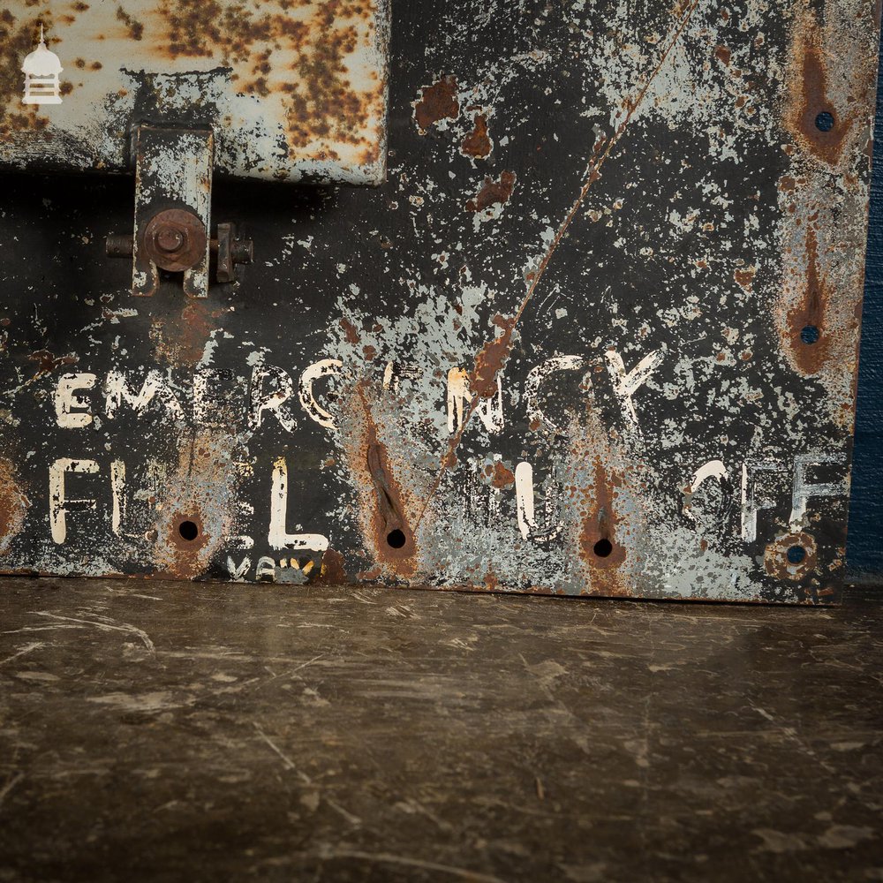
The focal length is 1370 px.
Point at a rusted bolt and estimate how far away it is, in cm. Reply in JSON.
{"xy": [175, 239], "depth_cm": 45.8}
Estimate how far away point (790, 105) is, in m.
0.51
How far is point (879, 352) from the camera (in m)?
0.60
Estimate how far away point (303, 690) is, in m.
0.41
